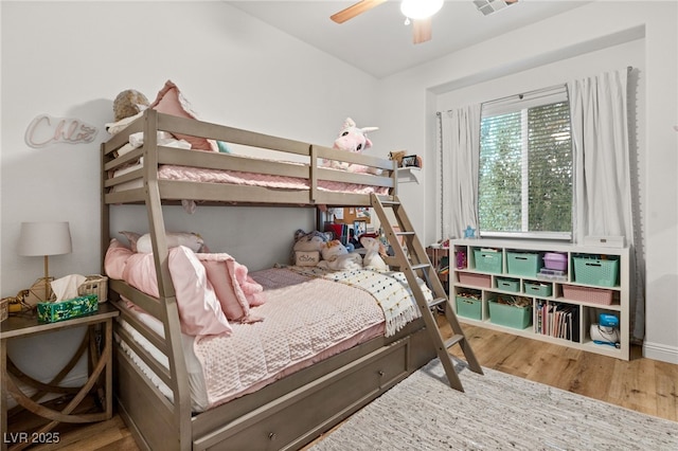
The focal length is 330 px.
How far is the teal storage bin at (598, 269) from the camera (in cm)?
281.2
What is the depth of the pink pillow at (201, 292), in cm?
141.7
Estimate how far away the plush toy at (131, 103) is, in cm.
216.8
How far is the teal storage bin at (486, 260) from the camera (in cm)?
340.2
